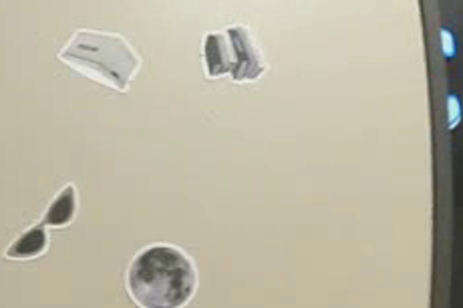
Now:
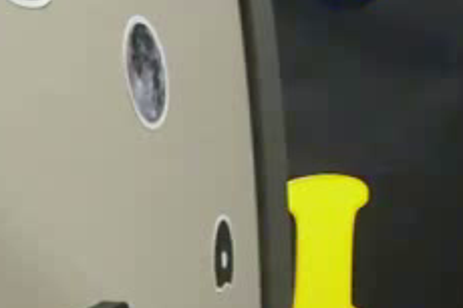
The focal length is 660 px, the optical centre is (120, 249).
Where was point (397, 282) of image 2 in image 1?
out of view
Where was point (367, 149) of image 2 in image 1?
hidden
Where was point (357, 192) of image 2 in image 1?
out of view
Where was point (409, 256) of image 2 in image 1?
out of view
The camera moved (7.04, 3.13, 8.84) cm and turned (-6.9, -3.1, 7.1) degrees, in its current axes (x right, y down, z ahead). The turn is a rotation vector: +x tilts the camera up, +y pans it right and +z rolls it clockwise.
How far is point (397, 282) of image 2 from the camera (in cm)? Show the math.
Same point in image 1: out of view, so can't triangulate
Depth by eye ≈ 111.9 cm
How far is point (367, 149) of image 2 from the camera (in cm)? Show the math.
Same point in image 1: hidden, so can't triangulate
Depth by eye ≈ 105.7 cm
